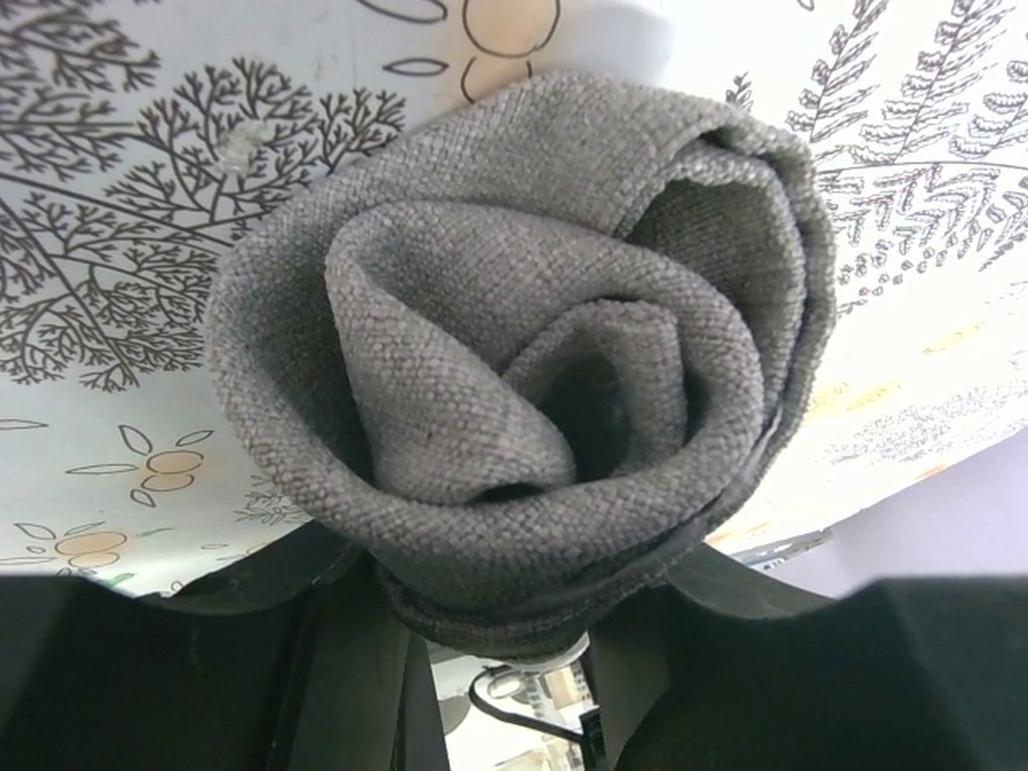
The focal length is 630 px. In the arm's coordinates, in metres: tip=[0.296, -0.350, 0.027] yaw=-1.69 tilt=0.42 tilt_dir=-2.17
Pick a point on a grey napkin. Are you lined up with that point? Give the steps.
Grey napkin: at (519, 349)
Going straight down, the gripper lands at: (484, 439)
Gap right in the picture ≈ -0.002 m
Gap up in the picture ≈ 0.077 m
Picture right, in the arm's axes = (cos(yaw), sin(yaw)) = (cos(-1.69), sin(-1.69)) = (-0.119, -0.993)
Picture up, in the arm's axes = (-sin(yaw), cos(yaw)) = (0.993, -0.119)
Move = gap right × picture right + gap up × picture up = -0.002 × (-0.119, -0.993) + 0.077 × (0.993, -0.119) = (0.077, -0.007) m
Target = tip + move = (0.296, -0.350) + (0.077, -0.007) = (0.373, -0.357) m
Length of the move = √(0.077² + (-0.007)²) = 0.077 m
Lined up (within 0.02 m)? 0.077 ≥ 0.02, so no
